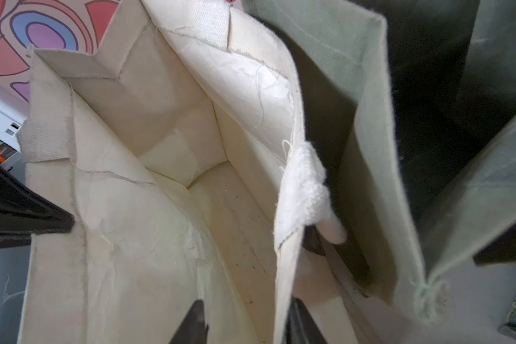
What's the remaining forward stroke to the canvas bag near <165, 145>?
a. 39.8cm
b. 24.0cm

b

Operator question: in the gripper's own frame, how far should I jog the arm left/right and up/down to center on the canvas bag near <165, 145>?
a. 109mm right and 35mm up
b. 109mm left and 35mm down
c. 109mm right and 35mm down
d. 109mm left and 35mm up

b

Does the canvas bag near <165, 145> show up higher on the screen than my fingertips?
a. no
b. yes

b

